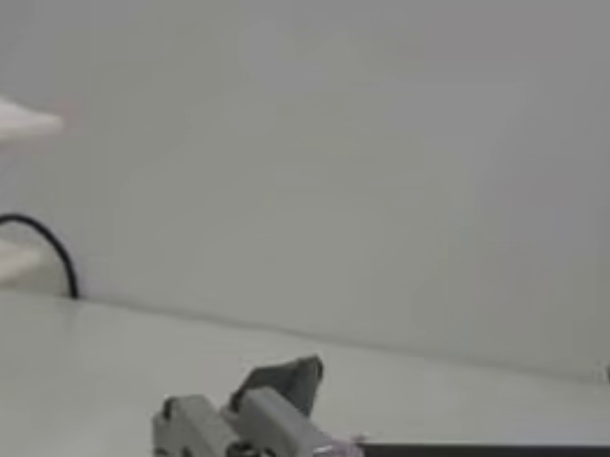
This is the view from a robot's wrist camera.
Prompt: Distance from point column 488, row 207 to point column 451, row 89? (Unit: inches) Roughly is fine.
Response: 4 in

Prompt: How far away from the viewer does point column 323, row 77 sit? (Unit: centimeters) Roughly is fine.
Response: 59 cm

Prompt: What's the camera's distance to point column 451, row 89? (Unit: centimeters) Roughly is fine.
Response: 56 cm

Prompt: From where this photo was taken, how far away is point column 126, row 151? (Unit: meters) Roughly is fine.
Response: 0.66 m

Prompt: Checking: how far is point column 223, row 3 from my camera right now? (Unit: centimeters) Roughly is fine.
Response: 61 cm

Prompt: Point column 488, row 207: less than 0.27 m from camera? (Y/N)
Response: N

